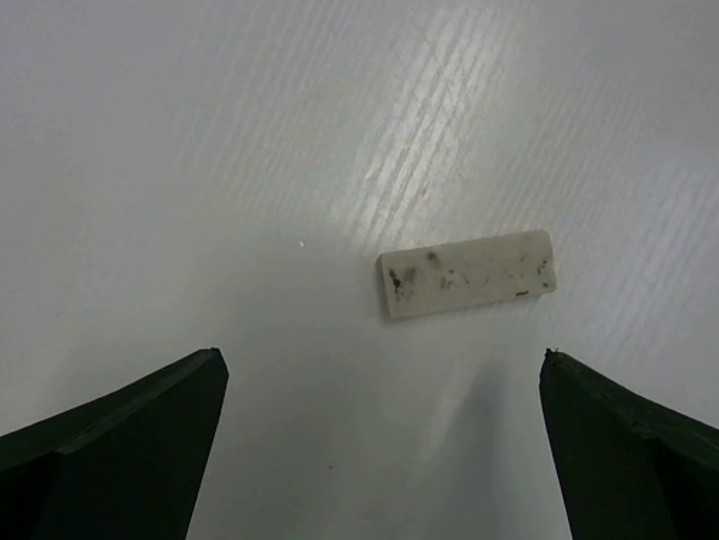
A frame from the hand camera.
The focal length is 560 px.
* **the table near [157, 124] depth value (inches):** 6.7
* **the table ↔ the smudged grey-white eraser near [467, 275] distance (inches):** 4.2
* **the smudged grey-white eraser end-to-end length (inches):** 2.2
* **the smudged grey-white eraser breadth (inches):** 0.8
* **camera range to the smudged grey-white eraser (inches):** 6.8
